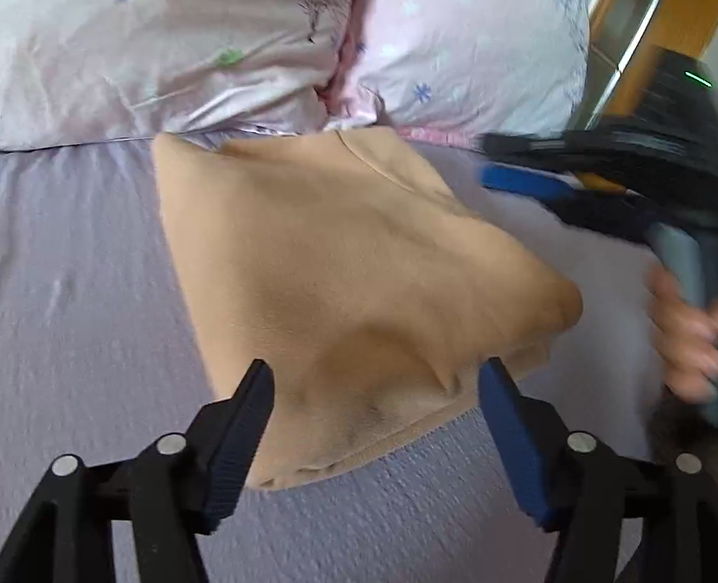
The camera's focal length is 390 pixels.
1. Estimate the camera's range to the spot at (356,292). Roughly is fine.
18 cm
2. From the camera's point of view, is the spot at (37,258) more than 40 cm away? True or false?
false
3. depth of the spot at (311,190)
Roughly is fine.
22 cm
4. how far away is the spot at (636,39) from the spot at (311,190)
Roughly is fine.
183 cm
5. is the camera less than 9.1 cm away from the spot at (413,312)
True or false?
false
